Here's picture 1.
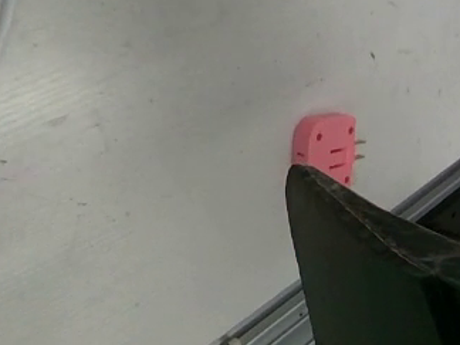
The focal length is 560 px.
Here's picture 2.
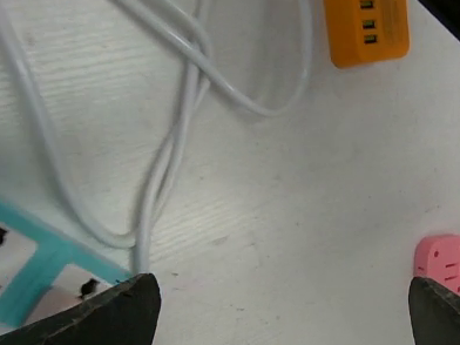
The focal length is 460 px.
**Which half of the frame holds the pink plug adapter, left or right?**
right

